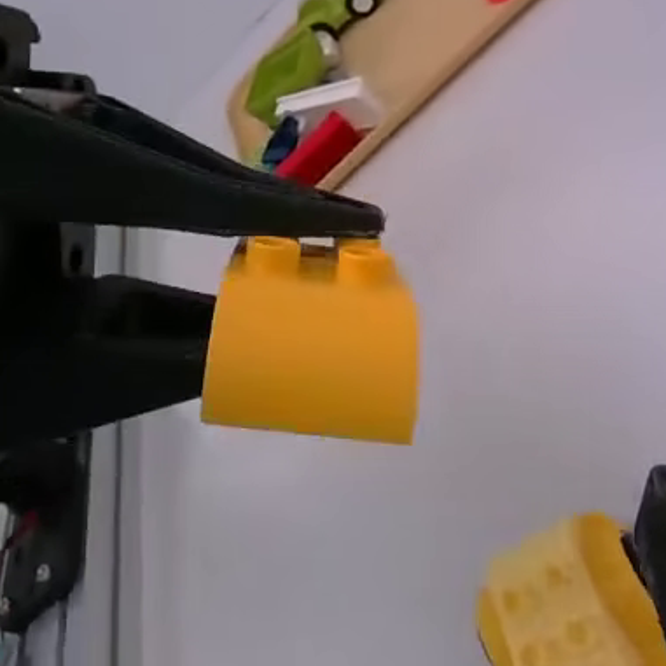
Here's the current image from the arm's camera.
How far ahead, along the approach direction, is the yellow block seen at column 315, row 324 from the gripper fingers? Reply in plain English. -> The forward distance from the fingertips along the gripper's pointing direction to the yellow block seen at column 315, row 324 is 1.0 inches.
